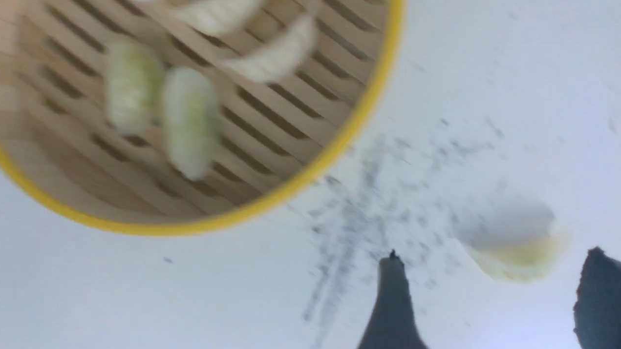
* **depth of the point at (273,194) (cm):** 21.2
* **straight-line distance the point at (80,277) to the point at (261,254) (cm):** 11.9
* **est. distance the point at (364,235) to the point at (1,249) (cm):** 23.7
